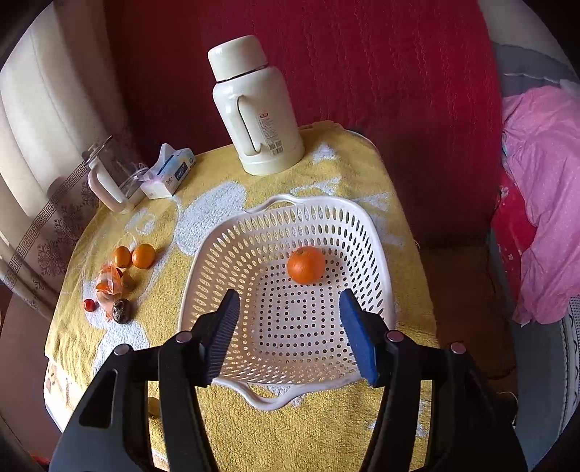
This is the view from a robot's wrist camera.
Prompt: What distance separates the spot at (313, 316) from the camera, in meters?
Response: Roughly 0.207 meters from the viewpoint.

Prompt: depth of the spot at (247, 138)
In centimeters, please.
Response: Estimated at 29.7 centimeters.

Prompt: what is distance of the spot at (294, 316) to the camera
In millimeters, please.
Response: The spot at (294, 316) sits about 212 millimeters away.

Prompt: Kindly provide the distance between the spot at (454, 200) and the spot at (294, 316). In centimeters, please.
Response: 94.1 centimeters

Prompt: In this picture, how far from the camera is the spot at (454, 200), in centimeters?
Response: That's 76.5 centimeters.

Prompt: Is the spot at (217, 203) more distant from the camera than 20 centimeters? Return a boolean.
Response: True

